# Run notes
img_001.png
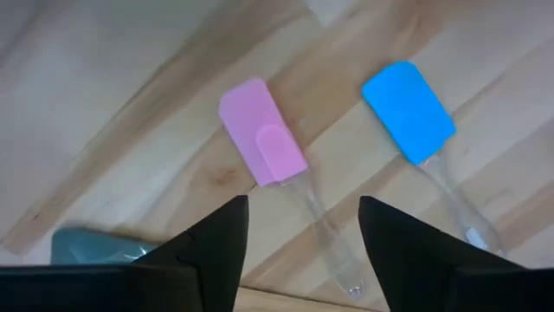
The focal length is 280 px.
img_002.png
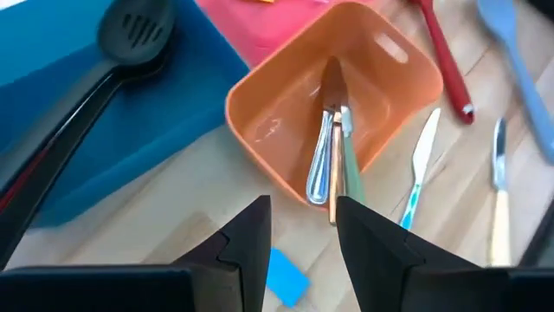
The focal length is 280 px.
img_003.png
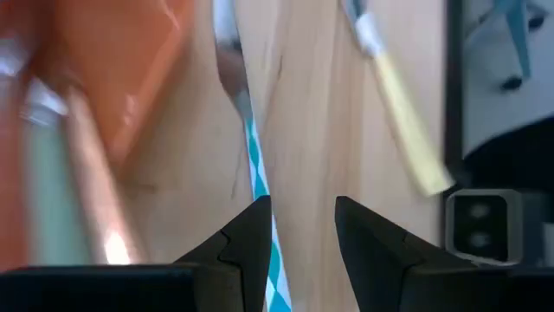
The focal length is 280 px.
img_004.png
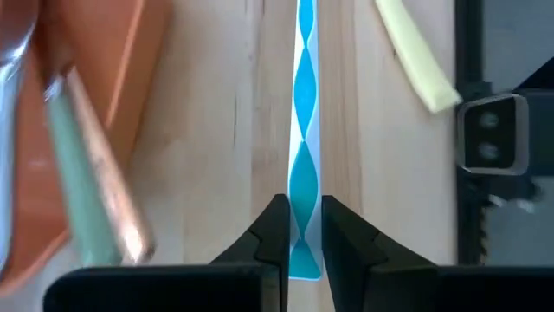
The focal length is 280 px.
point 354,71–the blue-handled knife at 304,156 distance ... 11.2cm.
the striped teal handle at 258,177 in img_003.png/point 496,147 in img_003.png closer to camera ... The striped teal handle at 258,177 in img_003.png.
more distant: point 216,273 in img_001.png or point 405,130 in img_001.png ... Point 405,130 in img_001.png.
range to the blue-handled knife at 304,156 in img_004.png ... 10.0cm.
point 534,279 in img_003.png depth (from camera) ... 3.5cm.
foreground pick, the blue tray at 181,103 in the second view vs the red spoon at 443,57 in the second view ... The blue tray.
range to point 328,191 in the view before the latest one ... 19.1cm.
